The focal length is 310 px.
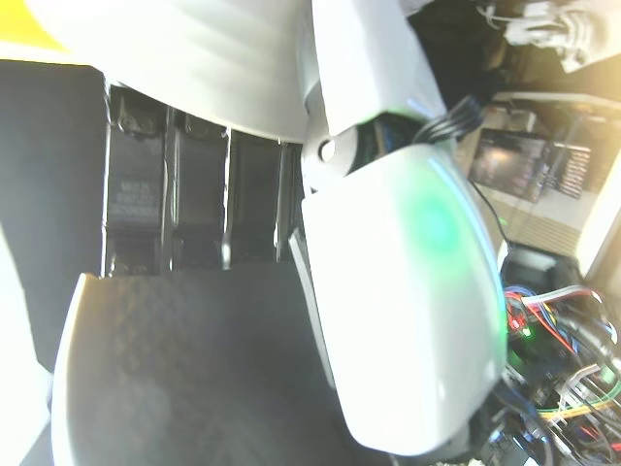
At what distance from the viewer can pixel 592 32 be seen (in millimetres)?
733

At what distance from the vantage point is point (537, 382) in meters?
0.308

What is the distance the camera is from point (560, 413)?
0.997 ft

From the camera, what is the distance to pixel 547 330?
0.308 meters

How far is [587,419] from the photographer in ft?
0.959

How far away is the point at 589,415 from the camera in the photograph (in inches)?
11.37

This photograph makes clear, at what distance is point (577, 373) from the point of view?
0.286 m
